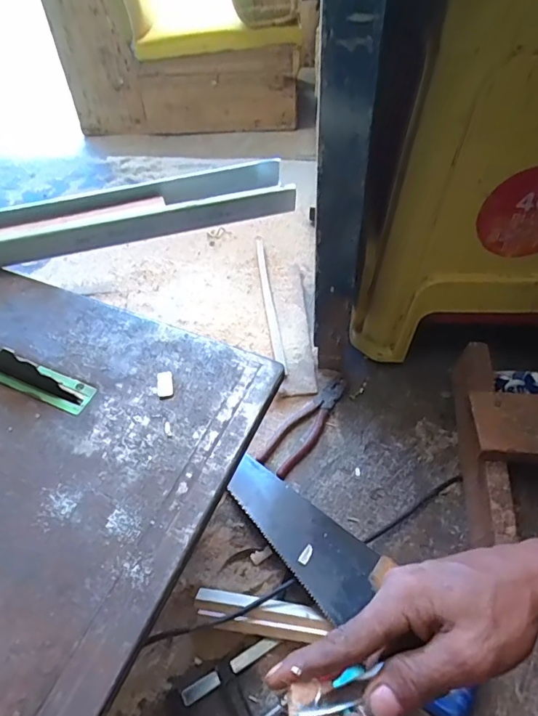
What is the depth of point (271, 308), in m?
0.827
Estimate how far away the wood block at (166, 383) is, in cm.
44.4
